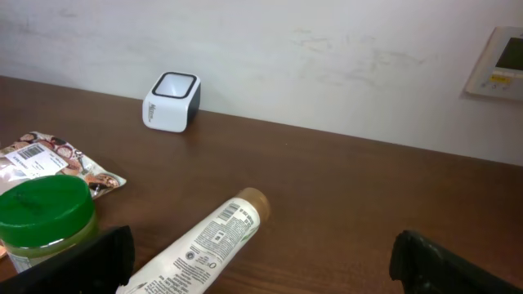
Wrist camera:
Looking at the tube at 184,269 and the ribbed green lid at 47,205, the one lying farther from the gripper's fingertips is the ribbed green lid.
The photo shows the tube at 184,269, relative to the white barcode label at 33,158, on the right.
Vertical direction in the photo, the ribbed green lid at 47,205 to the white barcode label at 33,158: up.
